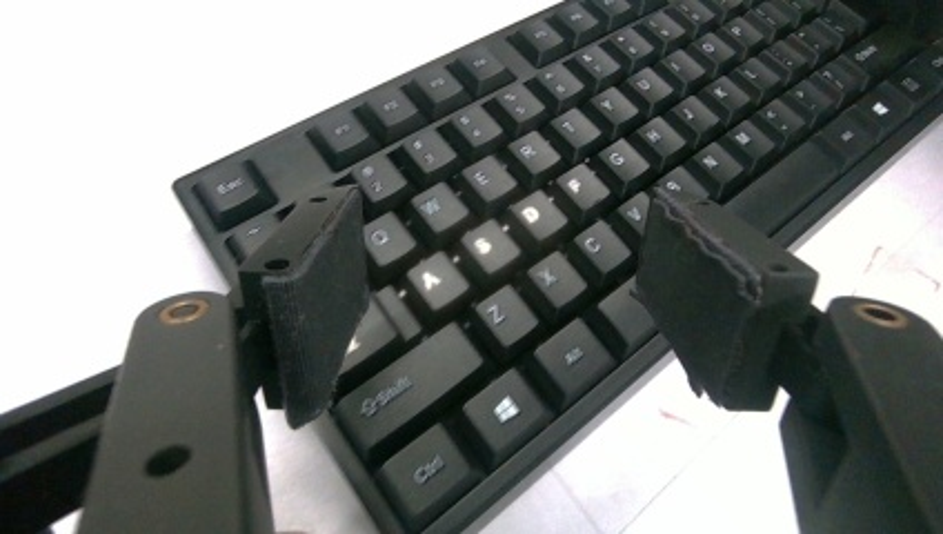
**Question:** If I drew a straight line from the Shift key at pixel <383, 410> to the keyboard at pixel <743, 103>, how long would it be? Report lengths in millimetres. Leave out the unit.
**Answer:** 166

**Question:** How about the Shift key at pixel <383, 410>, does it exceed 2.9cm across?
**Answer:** no

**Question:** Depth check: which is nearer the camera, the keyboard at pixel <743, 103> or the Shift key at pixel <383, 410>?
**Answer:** Shift key

